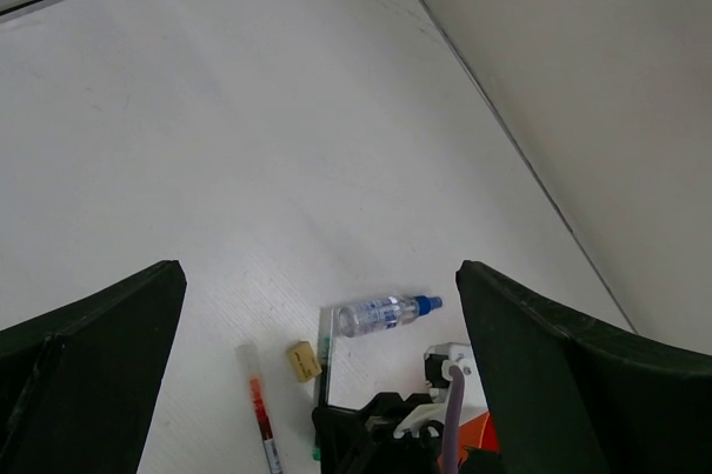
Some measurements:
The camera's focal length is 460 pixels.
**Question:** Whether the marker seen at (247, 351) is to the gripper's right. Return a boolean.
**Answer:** false

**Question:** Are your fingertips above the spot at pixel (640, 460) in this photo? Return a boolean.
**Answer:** True.

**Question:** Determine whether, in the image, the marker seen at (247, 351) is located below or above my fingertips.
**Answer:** The marker seen at (247, 351) appears below the fingertips in the image.

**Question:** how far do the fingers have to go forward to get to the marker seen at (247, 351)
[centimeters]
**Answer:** Close to 8.7 cm.

